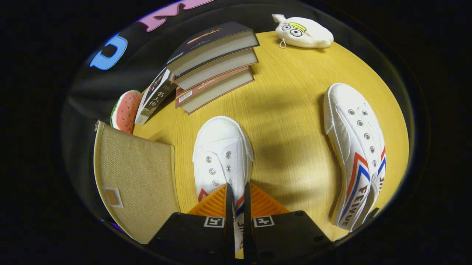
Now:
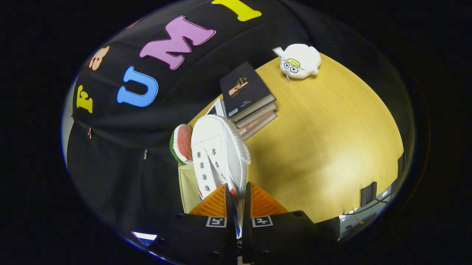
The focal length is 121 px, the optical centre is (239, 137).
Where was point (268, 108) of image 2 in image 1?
[241, 58]
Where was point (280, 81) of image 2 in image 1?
[270, 45]
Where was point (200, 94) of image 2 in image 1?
[165, 58]
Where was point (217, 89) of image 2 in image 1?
hidden
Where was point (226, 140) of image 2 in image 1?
moved
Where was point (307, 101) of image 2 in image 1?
[308, 70]
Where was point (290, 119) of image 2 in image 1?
[274, 87]
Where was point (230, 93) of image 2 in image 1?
[188, 42]
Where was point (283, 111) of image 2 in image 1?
[266, 76]
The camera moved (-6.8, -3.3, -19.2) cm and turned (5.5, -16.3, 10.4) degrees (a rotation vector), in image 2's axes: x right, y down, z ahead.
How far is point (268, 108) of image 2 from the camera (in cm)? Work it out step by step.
Same point in image 1: (241, 58)
Lens distortion: too large to triangulate
Estimated depth: about 36.6 cm
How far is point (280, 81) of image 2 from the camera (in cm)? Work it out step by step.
Same point in image 1: (270, 45)
Lens distortion: too large to triangulate
Estimated depth: about 44.5 cm
